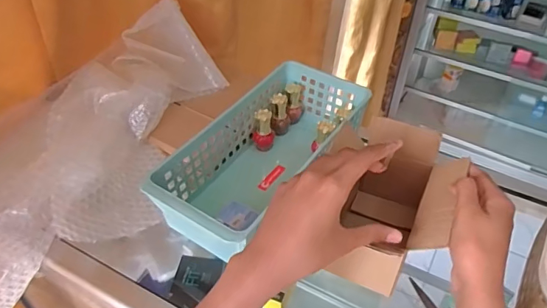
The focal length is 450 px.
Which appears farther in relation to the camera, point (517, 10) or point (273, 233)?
point (517, 10)

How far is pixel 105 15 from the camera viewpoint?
2.234 ft

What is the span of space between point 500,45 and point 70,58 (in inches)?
62.46

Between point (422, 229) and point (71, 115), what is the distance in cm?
41.5

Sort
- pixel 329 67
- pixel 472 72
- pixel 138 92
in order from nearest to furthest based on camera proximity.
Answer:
pixel 138 92 < pixel 329 67 < pixel 472 72

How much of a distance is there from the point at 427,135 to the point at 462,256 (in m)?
0.15

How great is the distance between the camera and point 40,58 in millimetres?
609

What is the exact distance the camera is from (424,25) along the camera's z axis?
2.06m

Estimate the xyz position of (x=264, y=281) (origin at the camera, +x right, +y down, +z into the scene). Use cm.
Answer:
(-0.7, 9.9, 34.8)

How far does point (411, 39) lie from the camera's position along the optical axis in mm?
1751

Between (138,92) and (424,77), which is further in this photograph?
(424,77)

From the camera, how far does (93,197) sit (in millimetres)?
526

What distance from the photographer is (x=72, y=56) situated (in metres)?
0.67

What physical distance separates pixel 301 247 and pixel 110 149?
0.33 metres

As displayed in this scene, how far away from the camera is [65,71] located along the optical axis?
66.7 cm

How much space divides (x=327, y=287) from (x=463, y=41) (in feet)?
4.19

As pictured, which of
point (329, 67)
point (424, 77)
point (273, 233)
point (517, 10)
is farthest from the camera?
point (424, 77)

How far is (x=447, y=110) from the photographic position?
200.8 centimetres

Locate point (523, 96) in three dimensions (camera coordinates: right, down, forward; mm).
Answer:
(979, -227, 1763)

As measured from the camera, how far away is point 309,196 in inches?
14.09

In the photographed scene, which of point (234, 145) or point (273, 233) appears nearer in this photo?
point (273, 233)

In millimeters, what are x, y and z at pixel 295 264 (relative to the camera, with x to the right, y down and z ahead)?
(17, 86, 352)

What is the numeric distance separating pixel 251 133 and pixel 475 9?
4.581 feet
